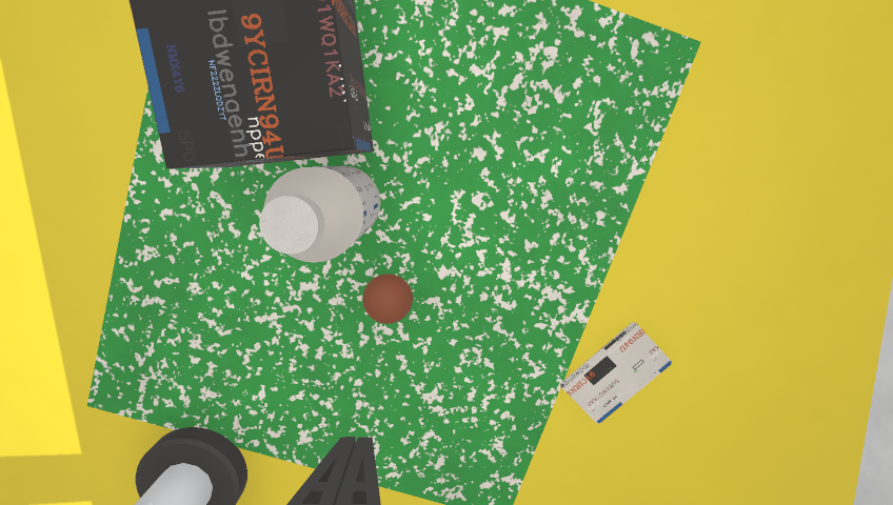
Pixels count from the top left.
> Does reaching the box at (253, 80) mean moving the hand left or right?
Left
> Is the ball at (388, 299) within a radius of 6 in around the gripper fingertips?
No
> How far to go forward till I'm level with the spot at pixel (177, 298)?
Approx. 24.8 cm
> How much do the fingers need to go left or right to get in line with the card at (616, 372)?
Right by 18.2 cm
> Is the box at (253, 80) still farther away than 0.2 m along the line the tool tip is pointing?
No
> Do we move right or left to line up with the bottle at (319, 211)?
Left
